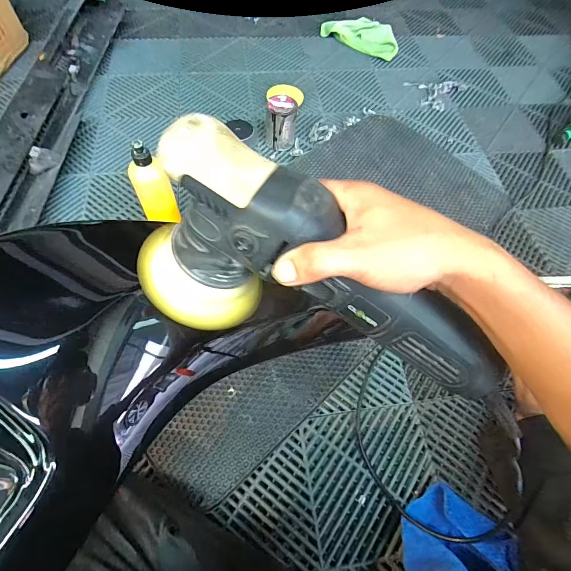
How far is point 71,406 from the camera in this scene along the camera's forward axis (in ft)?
1.13

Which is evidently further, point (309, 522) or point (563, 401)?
point (309, 522)

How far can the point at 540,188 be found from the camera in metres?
0.84

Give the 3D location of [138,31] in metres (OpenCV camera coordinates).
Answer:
(-0.453, -0.783, 1.077)

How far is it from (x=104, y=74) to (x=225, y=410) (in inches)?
38.63

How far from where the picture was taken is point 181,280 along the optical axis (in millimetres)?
315

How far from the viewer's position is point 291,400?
57.5 centimetres

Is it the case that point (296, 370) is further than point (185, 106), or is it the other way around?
point (185, 106)

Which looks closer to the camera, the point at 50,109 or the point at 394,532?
the point at 394,532

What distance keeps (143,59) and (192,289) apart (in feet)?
3.42

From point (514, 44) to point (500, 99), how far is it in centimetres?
33.0

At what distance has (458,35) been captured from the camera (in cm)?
117.3

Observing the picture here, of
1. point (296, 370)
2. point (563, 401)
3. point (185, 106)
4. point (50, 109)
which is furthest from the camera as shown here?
point (185, 106)

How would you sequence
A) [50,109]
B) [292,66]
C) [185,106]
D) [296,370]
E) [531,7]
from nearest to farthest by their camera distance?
[296,370], [50,109], [185,106], [292,66], [531,7]

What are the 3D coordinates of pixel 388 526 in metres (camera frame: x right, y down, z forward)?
(0.149, 0.348, 0.505)

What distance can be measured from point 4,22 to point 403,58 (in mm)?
1131

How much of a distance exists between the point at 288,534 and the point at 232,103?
978 millimetres

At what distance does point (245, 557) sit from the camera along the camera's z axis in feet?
1.53

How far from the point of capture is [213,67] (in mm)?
1041

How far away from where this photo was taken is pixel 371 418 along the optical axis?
0.58 meters

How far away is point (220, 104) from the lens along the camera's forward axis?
956 mm

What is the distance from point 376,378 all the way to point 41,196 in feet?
2.54

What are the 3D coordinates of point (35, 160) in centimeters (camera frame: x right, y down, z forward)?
(-53.0, -26.6, 74.3)
